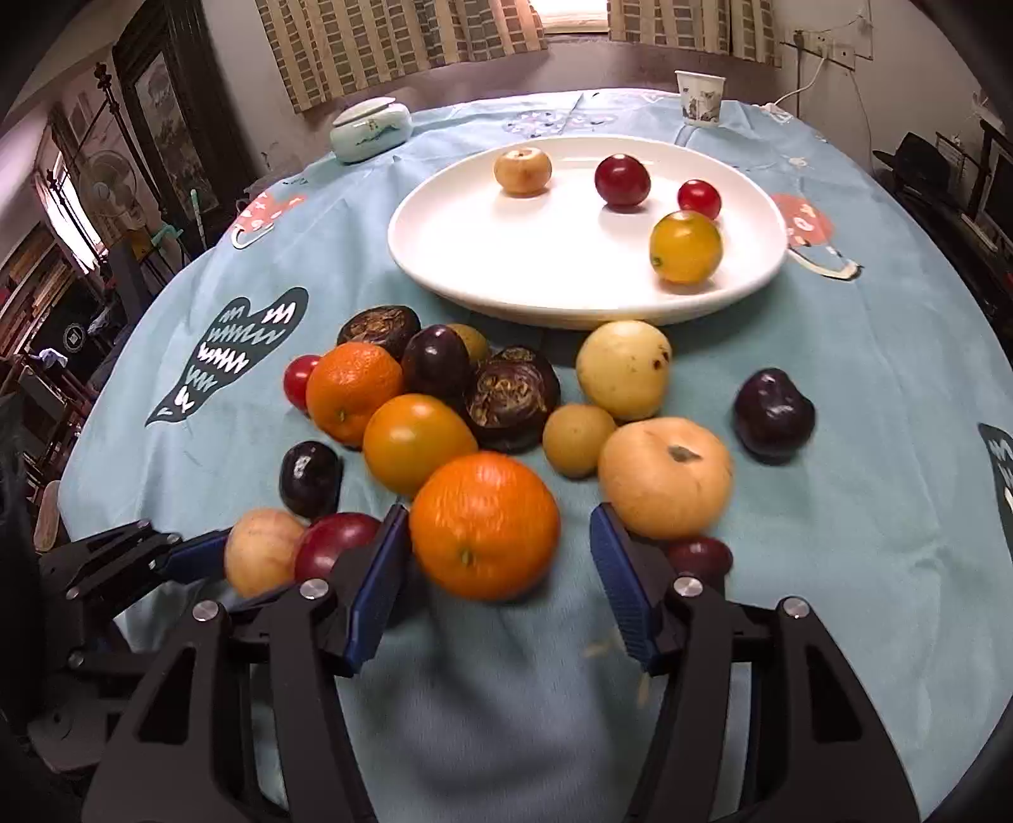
Operator: Looking at this photo, what's the depth of the white oval plate near <554, 258>? Answer in metres.
Robot: 0.216m
Operator: Would the orange near <483, 521> make it through a 0.1m-wide passage?
Robot: Yes
Operator: Judging from the image, how far is the white oval plate near <554, 258> from the tan fruit near <666, 473>? Answer in metres.
Robot: 0.155m
